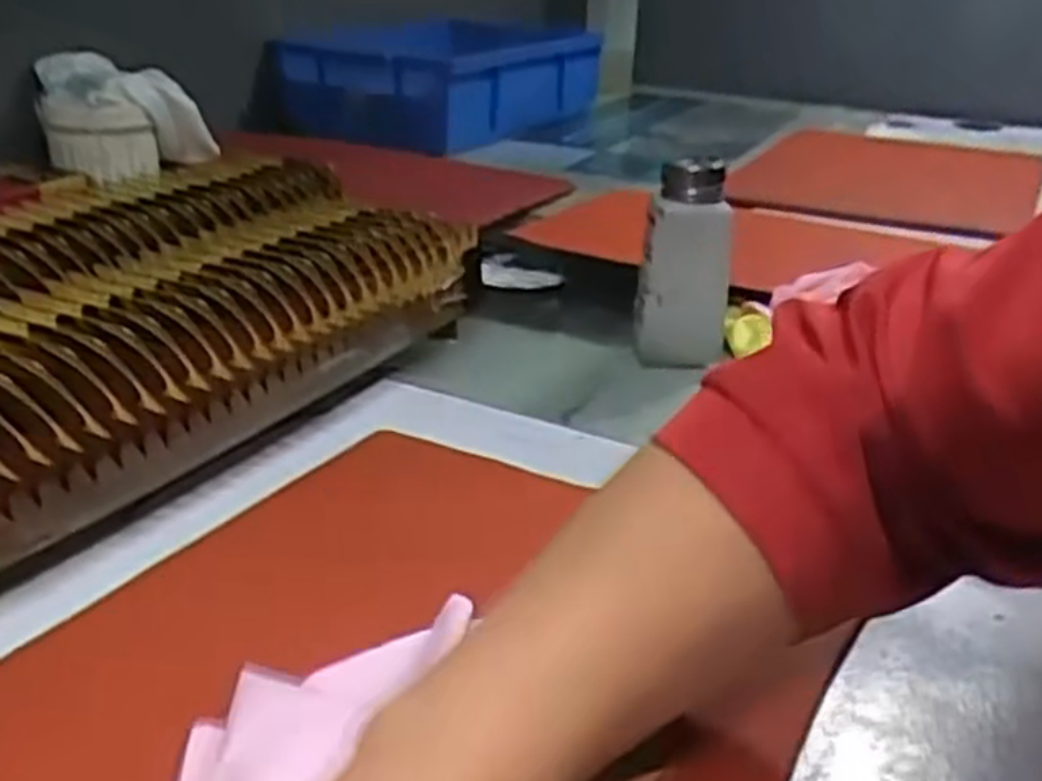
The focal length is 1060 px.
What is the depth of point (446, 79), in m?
1.23
